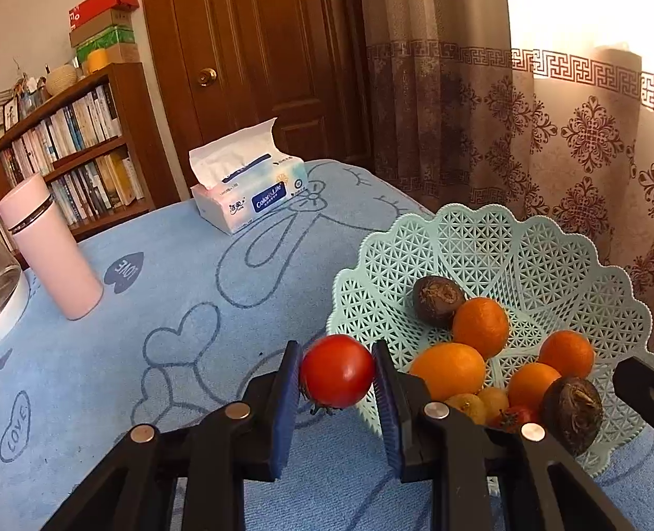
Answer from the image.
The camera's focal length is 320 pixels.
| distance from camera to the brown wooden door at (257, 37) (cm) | 92.6 |
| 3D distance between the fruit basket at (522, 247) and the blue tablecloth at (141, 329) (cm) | 33.7 |
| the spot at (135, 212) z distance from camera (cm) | 100.0 |
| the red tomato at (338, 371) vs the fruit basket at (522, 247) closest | red tomato |
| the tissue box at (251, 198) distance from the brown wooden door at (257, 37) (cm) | 95.4 |
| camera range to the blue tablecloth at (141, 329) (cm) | 25.3 |
